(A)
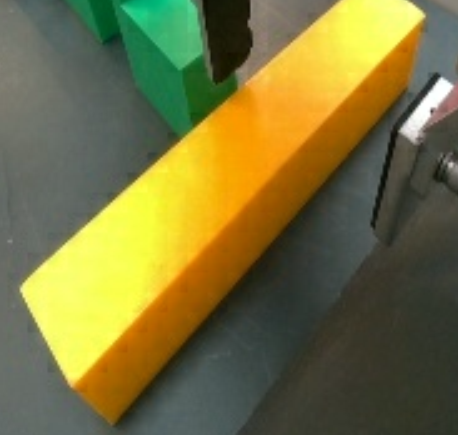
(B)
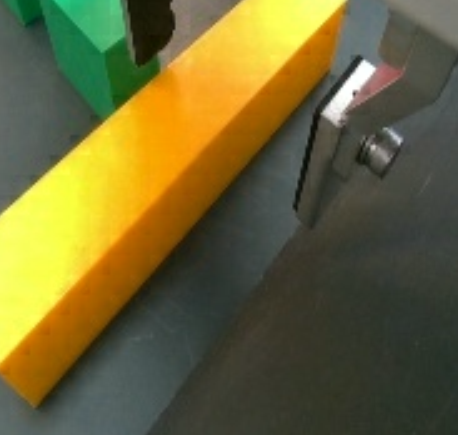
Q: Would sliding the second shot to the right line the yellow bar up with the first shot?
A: yes
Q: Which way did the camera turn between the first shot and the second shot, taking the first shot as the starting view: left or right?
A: right
